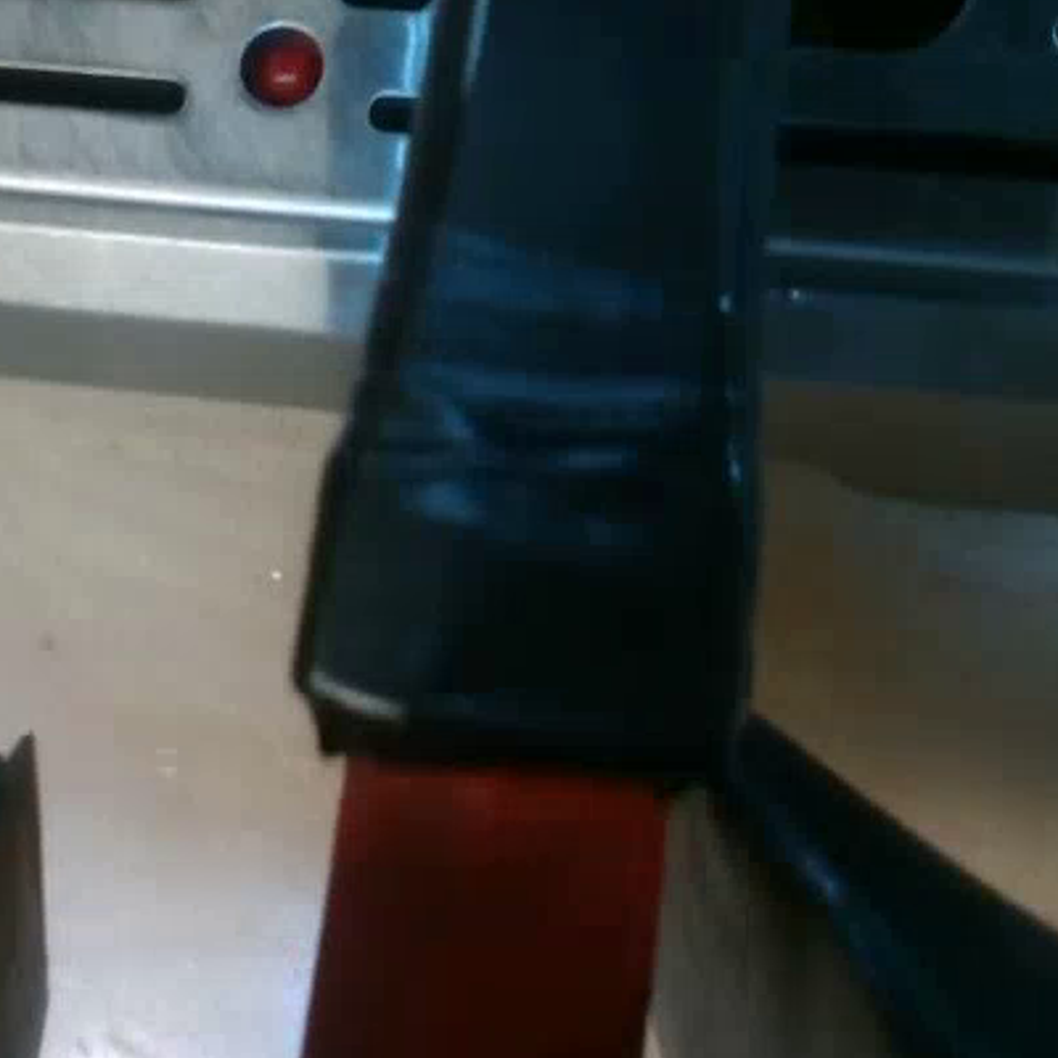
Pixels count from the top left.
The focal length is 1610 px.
How far does the camera sit from the small red button? Round it.
The estimated depth of the small red button from the camera is 21 centimetres.
How wide does the hand have to open to take the small red button? Round it.
The width across the small red button works out to 1 centimetre.
